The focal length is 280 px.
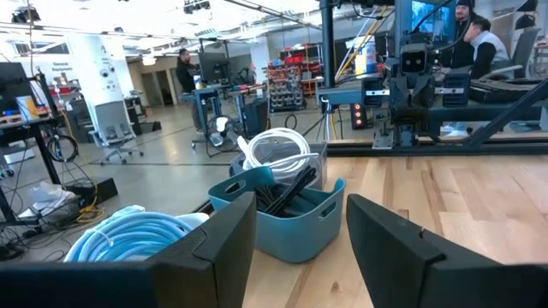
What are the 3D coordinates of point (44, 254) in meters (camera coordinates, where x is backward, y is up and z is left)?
(-1.954, -0.695, 1.648)

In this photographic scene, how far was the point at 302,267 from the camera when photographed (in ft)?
1.049

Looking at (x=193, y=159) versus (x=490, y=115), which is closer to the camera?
(x=490, y=115)

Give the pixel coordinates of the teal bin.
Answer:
(287,217)

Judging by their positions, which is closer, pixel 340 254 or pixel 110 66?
pixel 340 254

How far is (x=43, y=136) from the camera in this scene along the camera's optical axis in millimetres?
2784

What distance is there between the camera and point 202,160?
3.082 meters

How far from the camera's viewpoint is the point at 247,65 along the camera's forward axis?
4.545 metres

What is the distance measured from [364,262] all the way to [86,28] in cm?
524.3

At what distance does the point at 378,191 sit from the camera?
43.3 centimetres

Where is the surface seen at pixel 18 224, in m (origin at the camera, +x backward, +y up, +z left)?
(-2.233, -0.550, 2.098)

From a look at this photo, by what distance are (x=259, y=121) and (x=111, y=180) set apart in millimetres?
1835

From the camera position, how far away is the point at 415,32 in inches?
20.42

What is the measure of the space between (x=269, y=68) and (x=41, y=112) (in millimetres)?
2966

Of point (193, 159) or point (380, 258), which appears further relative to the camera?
point (193, 159)

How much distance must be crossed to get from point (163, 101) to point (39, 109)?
7.704 ft

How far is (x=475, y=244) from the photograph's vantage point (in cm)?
30.0

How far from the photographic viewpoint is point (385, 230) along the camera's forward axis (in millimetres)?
75
